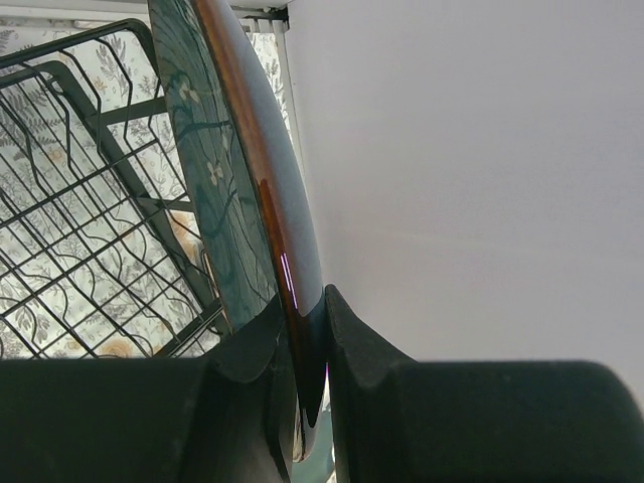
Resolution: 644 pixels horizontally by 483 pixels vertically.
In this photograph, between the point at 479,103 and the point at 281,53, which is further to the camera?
the point at 281,53

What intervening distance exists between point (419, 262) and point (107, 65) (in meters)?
0.502

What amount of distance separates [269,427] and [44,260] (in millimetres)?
466

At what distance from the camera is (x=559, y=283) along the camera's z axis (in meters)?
0.494

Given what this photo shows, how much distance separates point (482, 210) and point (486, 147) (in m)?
0.085

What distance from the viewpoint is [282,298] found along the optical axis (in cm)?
11.2

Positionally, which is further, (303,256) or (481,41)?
(481,41)

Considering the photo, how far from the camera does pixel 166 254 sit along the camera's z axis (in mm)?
519

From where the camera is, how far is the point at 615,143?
40.8 centimetres

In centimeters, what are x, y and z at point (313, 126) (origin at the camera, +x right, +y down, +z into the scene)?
(-0.1, -20.4, 67.8)

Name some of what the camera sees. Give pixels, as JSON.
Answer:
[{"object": "dark blue-grey plate", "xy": [236, 151]}]

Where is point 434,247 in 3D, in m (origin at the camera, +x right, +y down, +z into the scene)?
(0.183, 0.003, 0.600)

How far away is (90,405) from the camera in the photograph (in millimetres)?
31

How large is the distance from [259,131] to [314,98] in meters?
0.588

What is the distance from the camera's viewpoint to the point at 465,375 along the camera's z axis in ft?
0.107

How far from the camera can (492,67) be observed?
46.1 centimetres

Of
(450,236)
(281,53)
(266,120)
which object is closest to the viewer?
(266,120)

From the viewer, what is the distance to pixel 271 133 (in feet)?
0.365
